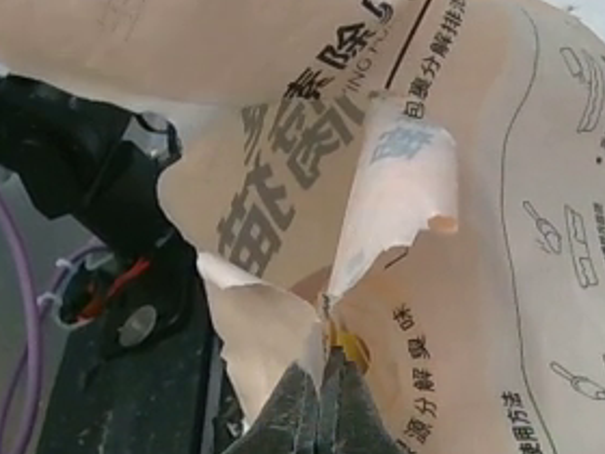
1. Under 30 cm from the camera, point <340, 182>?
yes
